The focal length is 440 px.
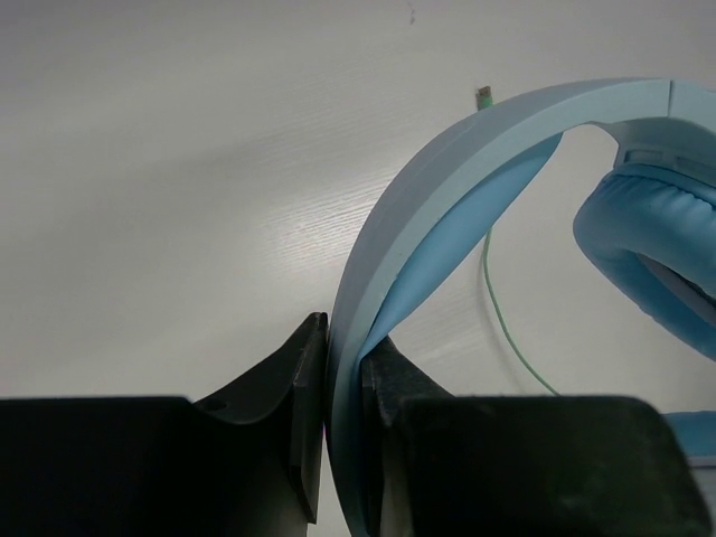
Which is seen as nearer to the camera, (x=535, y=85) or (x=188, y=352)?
(x=188, y=352)

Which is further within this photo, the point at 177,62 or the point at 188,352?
the point at 177,62

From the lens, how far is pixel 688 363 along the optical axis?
1.471ft

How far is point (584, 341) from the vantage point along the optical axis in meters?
0.431

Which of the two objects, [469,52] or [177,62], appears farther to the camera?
[469,52]

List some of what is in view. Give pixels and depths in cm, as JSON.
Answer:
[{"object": "headband", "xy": [448, 189], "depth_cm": 10.4}]

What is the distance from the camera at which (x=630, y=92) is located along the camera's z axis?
0.105m

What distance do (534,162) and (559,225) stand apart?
14.60 inches

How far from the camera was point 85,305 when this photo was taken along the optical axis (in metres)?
0.353

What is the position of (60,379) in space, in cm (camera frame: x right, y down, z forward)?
(-23.5, 8.2, 33.9)

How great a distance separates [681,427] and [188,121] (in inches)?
16.32

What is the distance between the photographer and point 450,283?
16.36 inches

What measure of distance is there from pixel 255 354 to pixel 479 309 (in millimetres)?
210

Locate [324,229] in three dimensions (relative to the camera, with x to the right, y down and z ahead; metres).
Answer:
(-0.033, -0.041, 0.402)

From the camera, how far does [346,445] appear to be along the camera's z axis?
114 millimetres

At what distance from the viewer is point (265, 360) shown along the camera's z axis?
10.1cm

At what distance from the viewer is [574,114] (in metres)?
0.104

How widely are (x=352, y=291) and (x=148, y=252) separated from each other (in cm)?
31.4
